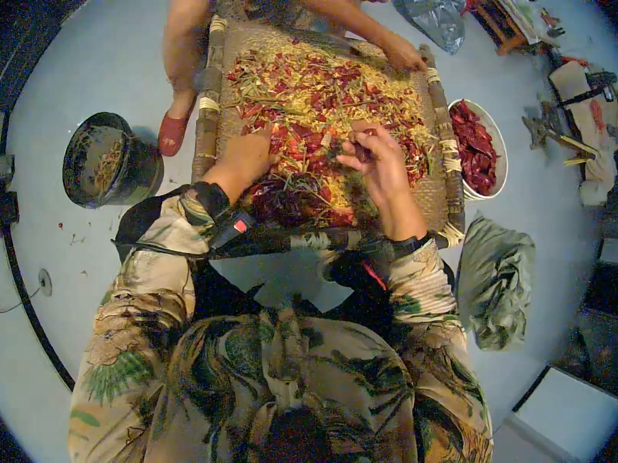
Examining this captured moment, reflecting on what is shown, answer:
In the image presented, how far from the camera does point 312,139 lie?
46.8 cm

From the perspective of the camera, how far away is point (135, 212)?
0.287m

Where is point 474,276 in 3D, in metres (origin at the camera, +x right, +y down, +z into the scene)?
(0.656, 0.181, 0.763)

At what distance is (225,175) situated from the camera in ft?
1.015

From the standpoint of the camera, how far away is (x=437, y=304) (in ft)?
1.021

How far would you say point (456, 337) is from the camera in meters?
0.265

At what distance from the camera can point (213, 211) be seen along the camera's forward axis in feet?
0.957

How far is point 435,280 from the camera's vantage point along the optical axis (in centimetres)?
31.3

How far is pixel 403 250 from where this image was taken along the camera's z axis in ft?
1.054

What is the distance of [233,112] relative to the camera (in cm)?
43.0
